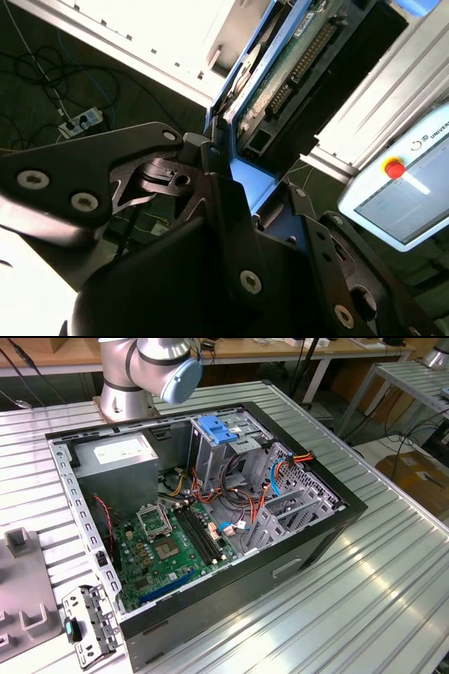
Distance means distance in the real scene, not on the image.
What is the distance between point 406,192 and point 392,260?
163.2 cm

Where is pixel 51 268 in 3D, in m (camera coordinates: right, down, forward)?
(-0.038, 0.023, 0.061)

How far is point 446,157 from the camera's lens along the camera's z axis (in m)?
0.472

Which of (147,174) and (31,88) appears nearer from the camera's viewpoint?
(147,174)

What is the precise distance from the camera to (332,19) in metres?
0.106

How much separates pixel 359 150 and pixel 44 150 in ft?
1.707

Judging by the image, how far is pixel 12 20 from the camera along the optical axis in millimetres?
1149

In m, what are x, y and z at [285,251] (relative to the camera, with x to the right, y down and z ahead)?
(0.020, 0.027, 0.089)

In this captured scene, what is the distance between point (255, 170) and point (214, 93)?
0.349 m

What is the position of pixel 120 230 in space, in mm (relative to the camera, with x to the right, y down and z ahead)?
(-631, 391, 1701)

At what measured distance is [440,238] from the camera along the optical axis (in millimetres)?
1711

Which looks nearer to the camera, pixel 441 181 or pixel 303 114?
pixel 303 114

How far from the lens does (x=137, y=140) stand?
0.316 ft

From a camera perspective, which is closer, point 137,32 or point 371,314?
point 371,314

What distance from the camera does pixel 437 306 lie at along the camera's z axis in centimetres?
204.9

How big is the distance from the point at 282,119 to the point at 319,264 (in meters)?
0.065

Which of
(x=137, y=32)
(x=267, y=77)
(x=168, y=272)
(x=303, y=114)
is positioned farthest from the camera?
(x=137, y=32)

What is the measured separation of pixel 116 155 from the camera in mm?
85

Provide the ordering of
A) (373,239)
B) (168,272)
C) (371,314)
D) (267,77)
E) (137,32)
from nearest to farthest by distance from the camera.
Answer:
(168,272), (371,314), (267,77), (137,32), (373,239)

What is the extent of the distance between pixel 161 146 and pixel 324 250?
67 mm

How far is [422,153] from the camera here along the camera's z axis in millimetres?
464

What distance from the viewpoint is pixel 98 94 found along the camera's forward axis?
129.7 centimetres

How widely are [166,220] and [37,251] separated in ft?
5.483
